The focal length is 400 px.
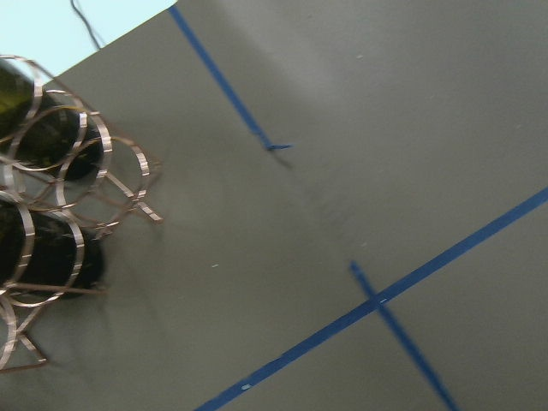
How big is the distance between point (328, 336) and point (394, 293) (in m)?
0.067

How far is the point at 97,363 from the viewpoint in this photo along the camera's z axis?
1.185 ft

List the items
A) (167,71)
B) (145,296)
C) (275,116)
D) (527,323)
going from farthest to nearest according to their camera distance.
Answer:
(167,71) → (275,116) → (145,296) → (527,323)

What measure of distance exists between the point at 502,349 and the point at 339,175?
195 mm

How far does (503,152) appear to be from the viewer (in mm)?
356

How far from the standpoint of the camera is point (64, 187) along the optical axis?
16.36 inches

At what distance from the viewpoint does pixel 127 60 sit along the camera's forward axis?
17.69 inches

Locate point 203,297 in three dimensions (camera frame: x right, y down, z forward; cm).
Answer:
(-6.5, 8.2, 36.2)

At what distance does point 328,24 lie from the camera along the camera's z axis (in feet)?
1.384

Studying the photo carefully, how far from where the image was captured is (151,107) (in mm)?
427

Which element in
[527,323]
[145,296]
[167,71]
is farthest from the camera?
[167,71]

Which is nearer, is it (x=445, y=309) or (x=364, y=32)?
(x=445, y=309)

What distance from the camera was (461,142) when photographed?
1.195 ft

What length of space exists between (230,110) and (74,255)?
0.672ft

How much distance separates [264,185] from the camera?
0.382 m

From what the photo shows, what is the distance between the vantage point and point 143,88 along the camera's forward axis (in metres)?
0.435

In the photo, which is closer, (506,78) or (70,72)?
(506,78)

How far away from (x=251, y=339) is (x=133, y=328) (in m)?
0.111

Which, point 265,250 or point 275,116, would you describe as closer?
point 265,250

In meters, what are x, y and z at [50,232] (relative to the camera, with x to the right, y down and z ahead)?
(-0.191, 0.021, 0.339)

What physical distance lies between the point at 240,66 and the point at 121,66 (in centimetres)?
13.9

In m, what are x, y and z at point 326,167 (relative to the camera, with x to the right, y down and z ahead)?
(0.050, -0.038, 0.378)
